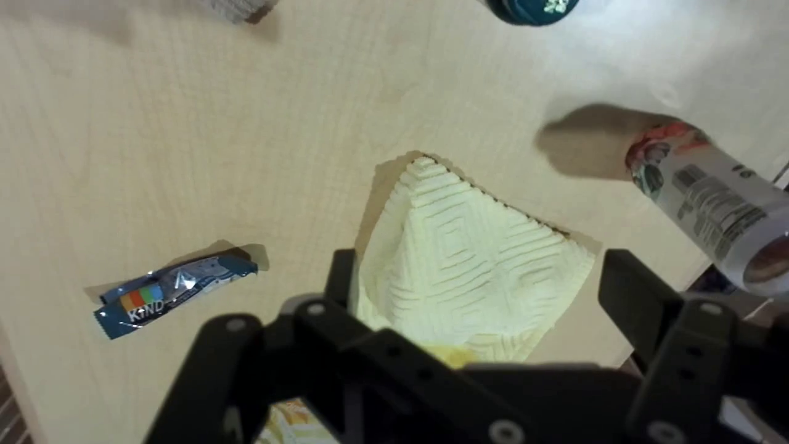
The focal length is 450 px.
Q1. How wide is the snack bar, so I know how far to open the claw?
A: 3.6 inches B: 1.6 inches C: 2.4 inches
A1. B

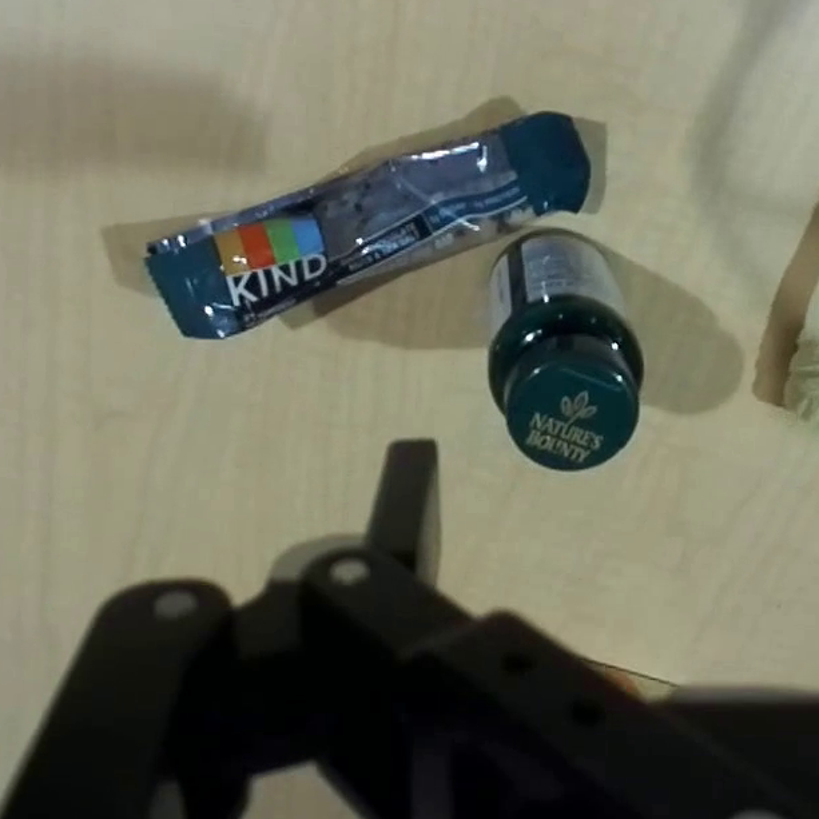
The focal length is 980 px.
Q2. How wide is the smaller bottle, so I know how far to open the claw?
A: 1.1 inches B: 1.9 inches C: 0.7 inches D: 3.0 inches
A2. B

